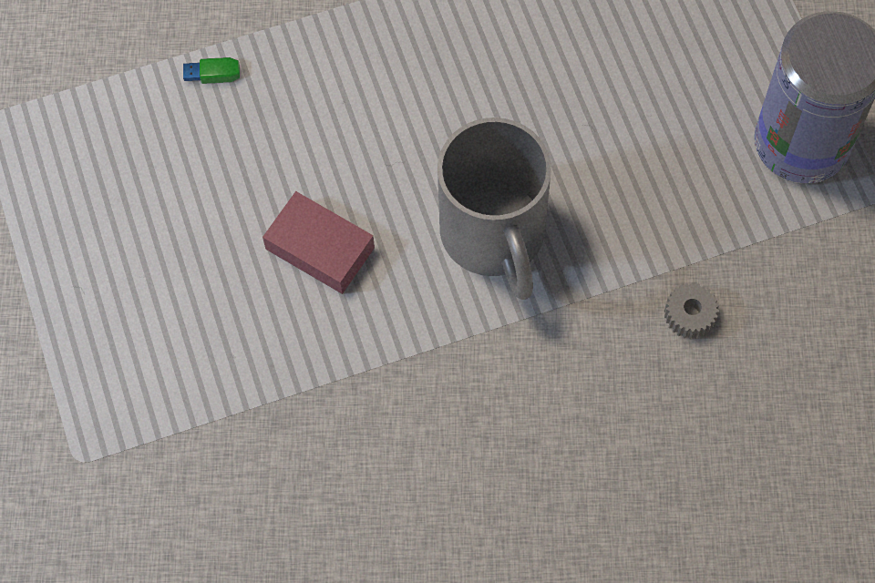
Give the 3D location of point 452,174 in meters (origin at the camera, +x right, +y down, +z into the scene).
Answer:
(0.010, -0.077, 1.167)

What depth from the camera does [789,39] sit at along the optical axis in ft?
3.646

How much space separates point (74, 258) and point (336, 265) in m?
0.180

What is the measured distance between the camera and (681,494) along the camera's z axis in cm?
112.8

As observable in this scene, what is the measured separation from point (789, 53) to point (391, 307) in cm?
30.4

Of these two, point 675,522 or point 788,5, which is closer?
point 675,522

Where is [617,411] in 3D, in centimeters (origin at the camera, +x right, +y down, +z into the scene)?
(11.6, 7.7, 114.9)

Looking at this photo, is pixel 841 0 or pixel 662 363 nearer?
pixel 662 363

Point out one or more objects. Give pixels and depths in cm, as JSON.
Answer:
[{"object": "plug", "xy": [212, 70], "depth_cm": 123.6}, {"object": "mug", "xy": [494, 185], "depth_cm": 120.6}]

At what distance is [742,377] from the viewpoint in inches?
45.53

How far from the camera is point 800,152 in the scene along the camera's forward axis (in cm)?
116.4

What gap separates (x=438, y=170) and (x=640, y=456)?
0.224 m

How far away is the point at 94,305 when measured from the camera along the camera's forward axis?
1.182 meters

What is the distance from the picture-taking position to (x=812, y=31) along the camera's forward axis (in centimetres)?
111.2

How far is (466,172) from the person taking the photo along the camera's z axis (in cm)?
118.4

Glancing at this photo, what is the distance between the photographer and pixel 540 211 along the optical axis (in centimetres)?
112.8

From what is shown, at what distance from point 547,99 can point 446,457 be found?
0.878ft
